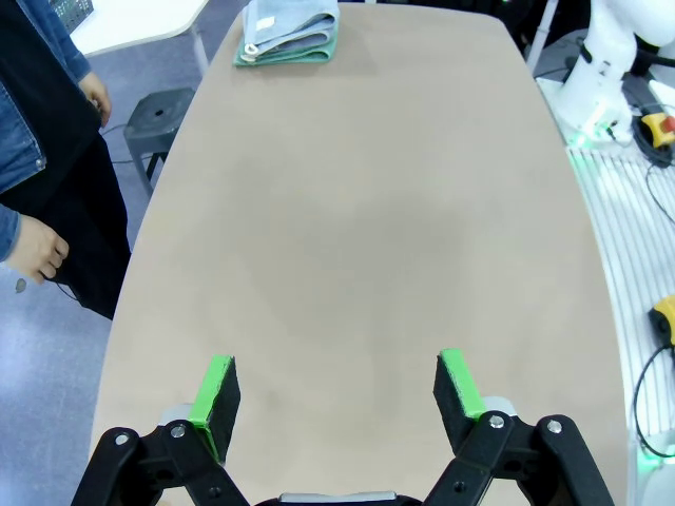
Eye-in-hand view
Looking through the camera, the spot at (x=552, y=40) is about 1.811 metres away.
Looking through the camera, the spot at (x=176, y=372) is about 0.365 metres away.
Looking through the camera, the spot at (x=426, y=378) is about 0.358 metres away.
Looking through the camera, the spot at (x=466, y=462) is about 0.081 metres away.
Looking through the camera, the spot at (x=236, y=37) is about 0.666 metres away.
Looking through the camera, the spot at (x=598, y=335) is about 0.369 metres away.
